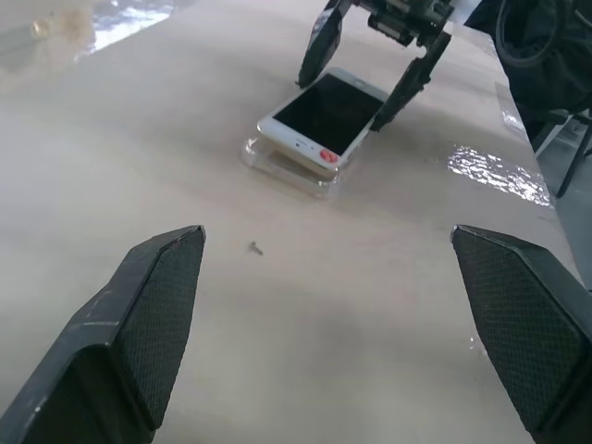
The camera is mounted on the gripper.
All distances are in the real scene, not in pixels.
[request] How far from point (254,217) is point (400,394)?
[reply] 97 millimetres
[request] How far from point (474,74) is point (303,154)?
[reply] 298 millimetres
[request] How far from point (306,310) is point (200,111)?
[reply] 145 millimetres
[request] For this image, determine the depth of point (400,394).
[reply] 126 millimetres
[request] Estimate the distance between the camera and point (361,329).
[reply] 143 millimetres
[request] Is point (306,310) more than 300 millimetres from where the picture was taken? Return a boolean.
[reply] False
